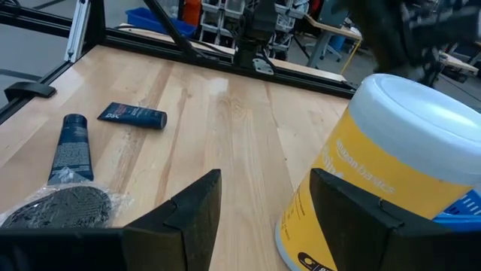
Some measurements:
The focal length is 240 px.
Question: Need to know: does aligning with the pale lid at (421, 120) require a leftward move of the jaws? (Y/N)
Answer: N

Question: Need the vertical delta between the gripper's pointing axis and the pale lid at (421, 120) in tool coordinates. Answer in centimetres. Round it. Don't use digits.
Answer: one centimetre up

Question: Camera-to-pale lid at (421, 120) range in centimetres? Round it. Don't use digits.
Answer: fifteen centimetres

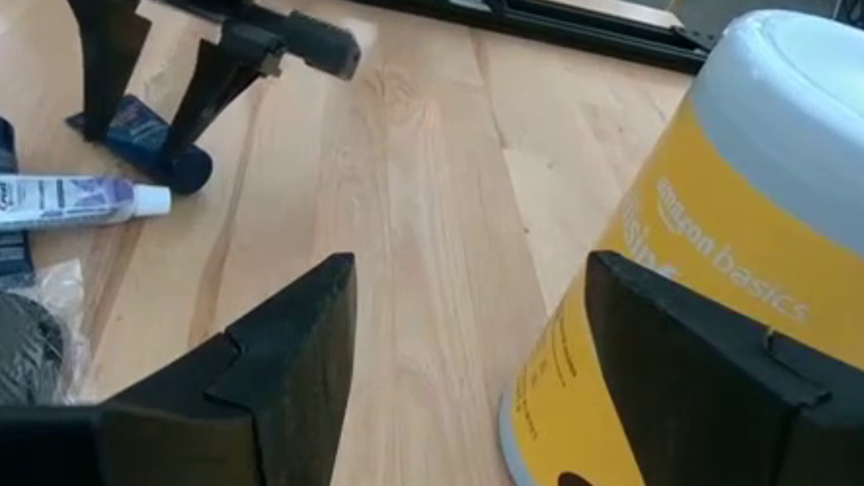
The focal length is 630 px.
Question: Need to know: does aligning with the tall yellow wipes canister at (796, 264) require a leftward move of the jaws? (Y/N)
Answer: N

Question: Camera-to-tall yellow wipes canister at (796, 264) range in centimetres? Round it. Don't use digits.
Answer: seventeen centimetres

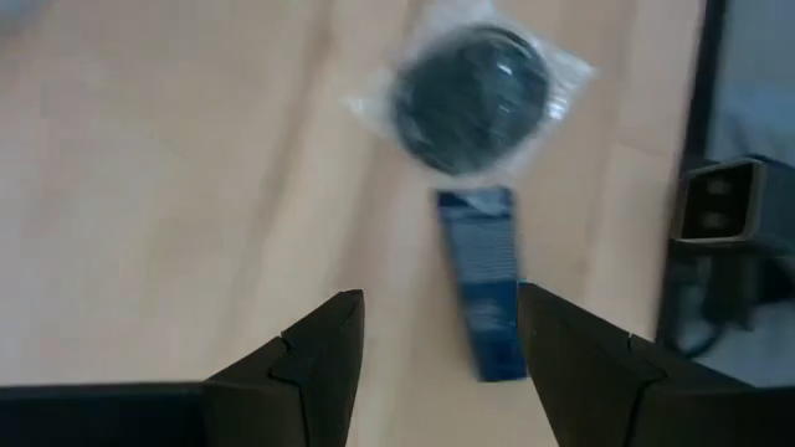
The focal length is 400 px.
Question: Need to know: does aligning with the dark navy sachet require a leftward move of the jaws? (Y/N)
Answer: N

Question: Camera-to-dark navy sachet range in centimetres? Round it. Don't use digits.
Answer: twenty centimetres

